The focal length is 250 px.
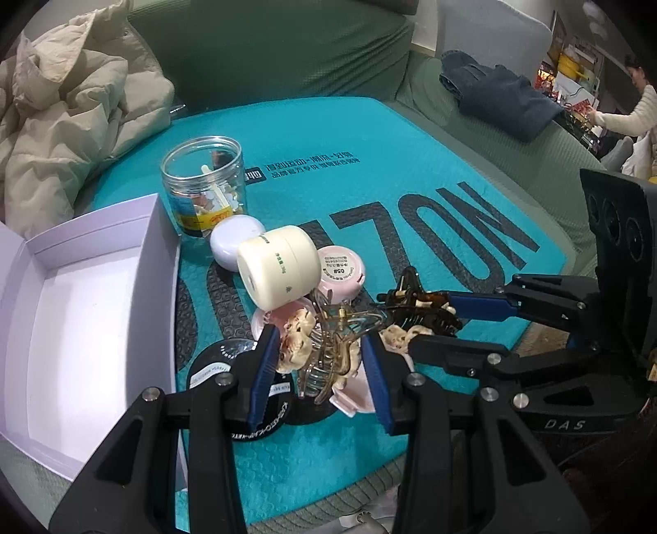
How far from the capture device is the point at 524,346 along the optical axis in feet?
0.626

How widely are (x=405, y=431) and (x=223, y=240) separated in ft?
0.585

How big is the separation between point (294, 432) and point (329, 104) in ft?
1.913

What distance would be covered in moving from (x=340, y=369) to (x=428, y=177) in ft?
1.119

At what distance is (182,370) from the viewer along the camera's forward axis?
0.152 m

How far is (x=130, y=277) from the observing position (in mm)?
184

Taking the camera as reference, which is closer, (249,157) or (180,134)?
(249,157)

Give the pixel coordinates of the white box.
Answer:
[82, 296]

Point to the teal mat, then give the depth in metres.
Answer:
(370,173), 0.331 metres

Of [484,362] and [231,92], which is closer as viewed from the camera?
[484,362]

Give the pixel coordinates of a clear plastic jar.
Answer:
(203, 185)

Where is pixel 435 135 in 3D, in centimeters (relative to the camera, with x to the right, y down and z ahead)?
(28.6, -31.9, 52.6)

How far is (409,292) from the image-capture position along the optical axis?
0.441 feet

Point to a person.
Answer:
[643,119]

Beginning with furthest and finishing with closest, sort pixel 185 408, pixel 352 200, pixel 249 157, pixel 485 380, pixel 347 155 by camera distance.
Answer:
pixel 347 155 > pixel 249 157 > pixel 352 200 > pixel 485 380 > pixel 185 408

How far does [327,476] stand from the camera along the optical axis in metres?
0.120

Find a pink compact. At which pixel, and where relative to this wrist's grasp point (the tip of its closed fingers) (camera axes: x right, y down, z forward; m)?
[343, 271], offset (0.018, -0.028, 0.070)

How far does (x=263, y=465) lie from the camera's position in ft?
0.396

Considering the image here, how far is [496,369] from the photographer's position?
79 millimetres

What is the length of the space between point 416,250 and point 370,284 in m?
0.072

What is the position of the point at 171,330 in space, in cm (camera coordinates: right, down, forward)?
(-11.3, 5.1, 16.1)

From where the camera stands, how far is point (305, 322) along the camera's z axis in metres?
0.112

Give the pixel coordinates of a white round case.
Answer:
[236, 242]
